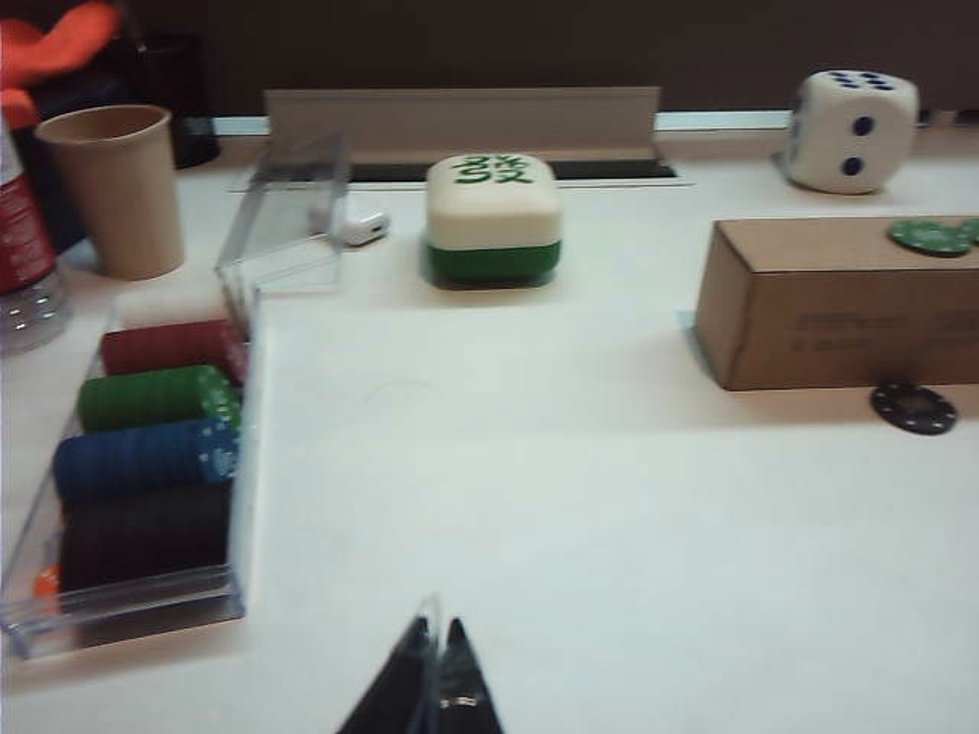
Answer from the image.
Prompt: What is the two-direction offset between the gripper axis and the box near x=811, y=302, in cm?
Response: Right 15.3 centimetres and down 5.3 centimetres.

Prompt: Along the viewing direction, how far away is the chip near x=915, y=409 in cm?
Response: 34.2 centimetres.

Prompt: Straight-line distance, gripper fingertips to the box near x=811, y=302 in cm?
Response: 29.0 centimetres.

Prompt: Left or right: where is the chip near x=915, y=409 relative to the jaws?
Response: Right.

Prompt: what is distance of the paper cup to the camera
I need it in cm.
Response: 40.4 centimetres.

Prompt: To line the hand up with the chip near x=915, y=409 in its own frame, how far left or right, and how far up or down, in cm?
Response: Right 20.9 centimetres and down 10.4 centimetres.

